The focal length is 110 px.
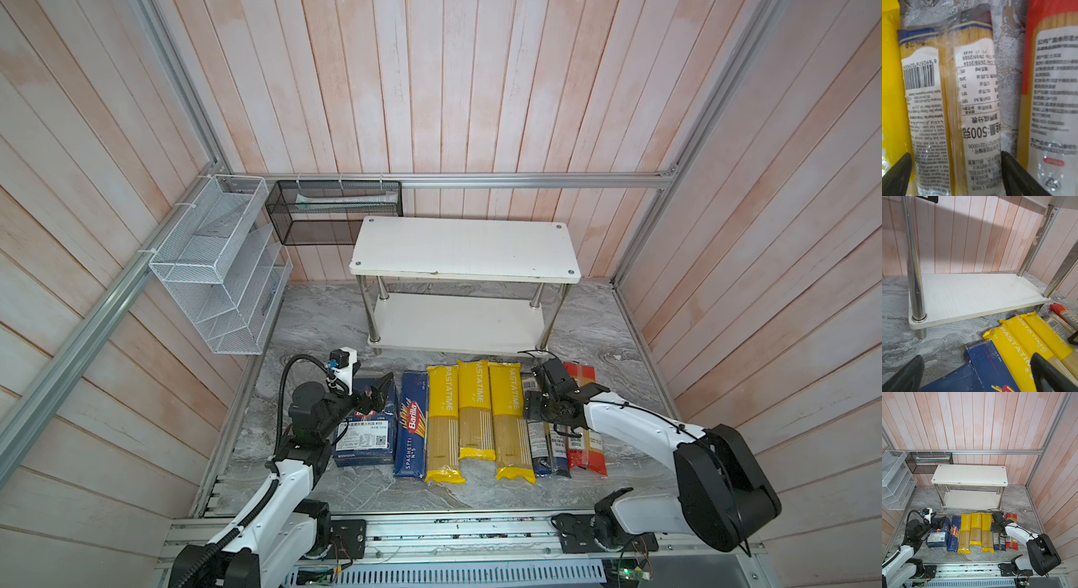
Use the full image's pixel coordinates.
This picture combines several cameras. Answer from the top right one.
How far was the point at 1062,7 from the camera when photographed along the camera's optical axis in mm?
101

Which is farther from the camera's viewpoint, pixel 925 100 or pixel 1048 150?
pixel 1048 150

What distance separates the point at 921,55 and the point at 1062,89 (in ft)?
0.37

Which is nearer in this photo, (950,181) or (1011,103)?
(950,181)

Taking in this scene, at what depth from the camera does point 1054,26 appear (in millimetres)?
102

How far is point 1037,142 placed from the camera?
0.11 metres

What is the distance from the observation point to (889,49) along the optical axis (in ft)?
0.27

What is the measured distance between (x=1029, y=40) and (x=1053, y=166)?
101 millimetres

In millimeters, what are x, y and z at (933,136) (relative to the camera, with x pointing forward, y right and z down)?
(84, -38, 29)

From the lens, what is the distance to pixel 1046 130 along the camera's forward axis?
0.11m

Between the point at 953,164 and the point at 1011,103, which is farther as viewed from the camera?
the point at 1011,103

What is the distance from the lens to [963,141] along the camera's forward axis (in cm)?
8.2

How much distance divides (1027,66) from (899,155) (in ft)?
0.46

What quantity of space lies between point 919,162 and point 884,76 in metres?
0.08

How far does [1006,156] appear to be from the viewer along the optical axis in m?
0.09

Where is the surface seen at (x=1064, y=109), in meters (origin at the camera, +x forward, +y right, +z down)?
(0.102, 0.063, 0.008)

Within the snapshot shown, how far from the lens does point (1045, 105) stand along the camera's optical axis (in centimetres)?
10.5
